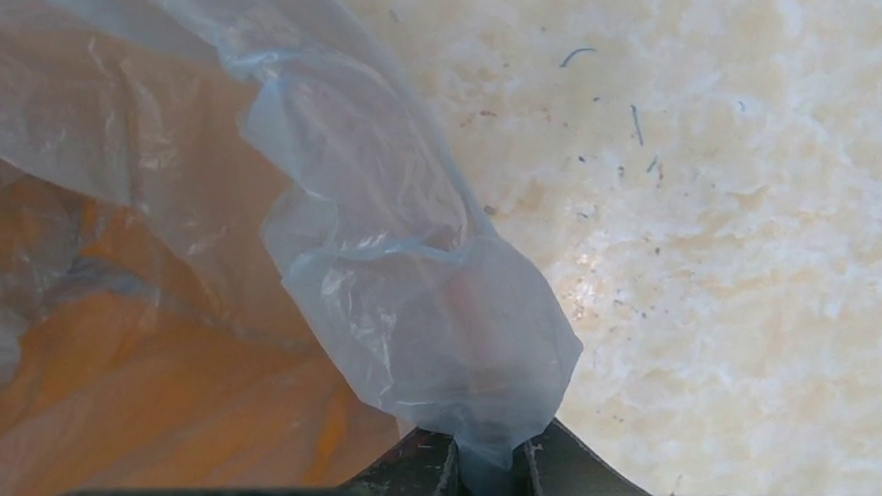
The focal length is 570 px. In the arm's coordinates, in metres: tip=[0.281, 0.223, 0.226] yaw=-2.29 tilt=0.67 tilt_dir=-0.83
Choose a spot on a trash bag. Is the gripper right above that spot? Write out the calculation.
Trash bag: pixel (238, 266)
Where the gripper would land: (471, 265)
Error right in the image ≈ -0.115 m
Error up in the image ≈ 0.010 m
Image right, in the arm's axes = (cos(yaw), sin(yaw)) = (cos(-2.29), sin(-2.29)) = (-0.659, -0.752)
Image up, in the arm's axes = (-sin(yaw), cos(yaw)) = (0.752, -0.659)
Move = error right × image right + error up × image up = -0.115 × (-0.659, -0.752) + 0.010 × (0.752, -0.659) = (0.083, 0.080) m
Target = tip + move = (0.281, 0.223) + (0.083, 0.080) = (0.364, 0.303) m
Distance to move = √(0.083² + 0.080²) = 0.115 m
Lined up (within 0.02 m)? 0.115 ≥ 0.02, so no
